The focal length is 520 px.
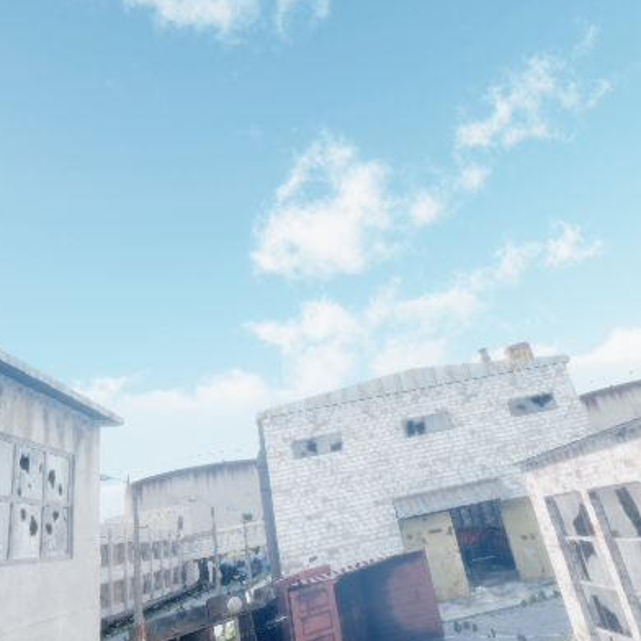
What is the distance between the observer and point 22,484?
42.3ft

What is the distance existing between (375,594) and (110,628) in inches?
1447

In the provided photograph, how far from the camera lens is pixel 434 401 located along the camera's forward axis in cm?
3119

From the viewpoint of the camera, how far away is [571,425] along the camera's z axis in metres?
30.6

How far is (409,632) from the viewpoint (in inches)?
823

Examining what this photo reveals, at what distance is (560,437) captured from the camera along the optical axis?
30.3m

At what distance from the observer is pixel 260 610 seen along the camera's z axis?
22267mm

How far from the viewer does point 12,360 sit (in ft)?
29.8

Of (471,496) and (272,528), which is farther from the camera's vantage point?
(272,528)

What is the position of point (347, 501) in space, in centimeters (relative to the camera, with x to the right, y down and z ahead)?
(152, 979, 2927)

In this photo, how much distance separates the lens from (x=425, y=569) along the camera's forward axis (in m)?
21.6

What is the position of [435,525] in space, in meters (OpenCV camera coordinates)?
(6.03, 10.59, 27.87)

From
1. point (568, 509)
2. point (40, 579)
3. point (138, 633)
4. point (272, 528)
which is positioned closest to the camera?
point (40, 579)

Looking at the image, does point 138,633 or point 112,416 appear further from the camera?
point 138,633

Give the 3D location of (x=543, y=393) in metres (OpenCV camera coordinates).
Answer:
(13.33, 4.28, 31.29)

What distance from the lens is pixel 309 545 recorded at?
28501mm

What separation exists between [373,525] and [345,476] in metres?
2.87

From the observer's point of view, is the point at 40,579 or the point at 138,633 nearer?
the point at 40,579

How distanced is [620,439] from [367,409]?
23534 mm

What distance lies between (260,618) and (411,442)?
40.5 feet

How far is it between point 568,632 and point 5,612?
56.8ft

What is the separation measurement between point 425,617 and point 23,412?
1756 cm

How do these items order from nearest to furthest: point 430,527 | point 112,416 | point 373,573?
point 112,416, point 373,573, point 430,527
